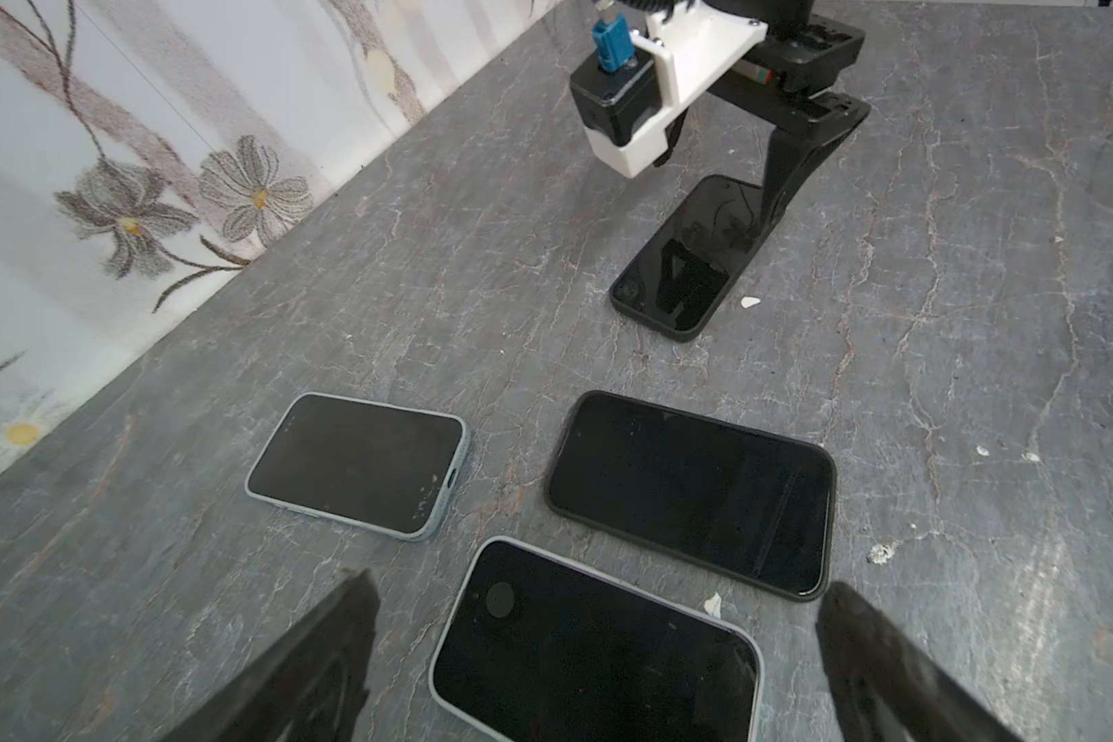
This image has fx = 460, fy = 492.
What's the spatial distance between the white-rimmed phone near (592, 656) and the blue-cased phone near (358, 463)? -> 188 mm
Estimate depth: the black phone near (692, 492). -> 248 mm
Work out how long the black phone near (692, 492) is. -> 150 mm
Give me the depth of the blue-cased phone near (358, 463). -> 301 mm
